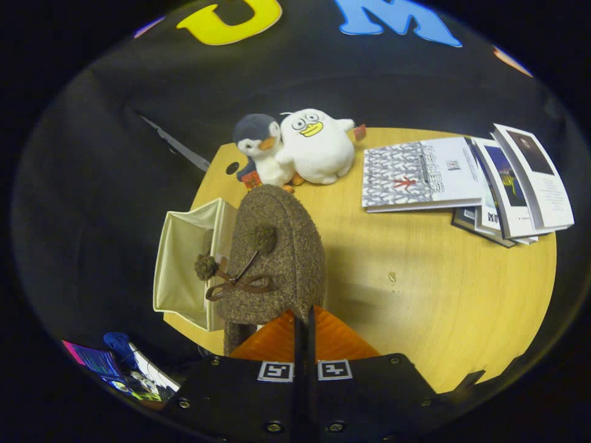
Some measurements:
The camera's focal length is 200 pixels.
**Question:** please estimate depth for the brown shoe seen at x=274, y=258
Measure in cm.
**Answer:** About 14.9cm.

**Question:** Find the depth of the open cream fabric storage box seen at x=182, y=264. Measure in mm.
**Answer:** Close to 443mm.

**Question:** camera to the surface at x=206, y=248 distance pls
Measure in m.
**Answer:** About 0.535m.

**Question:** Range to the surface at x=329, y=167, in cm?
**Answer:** It's 42.2cm away.

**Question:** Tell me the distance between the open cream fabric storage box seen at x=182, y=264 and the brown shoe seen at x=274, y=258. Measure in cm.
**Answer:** It's about 41.0cm.

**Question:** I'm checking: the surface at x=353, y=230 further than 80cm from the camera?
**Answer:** no

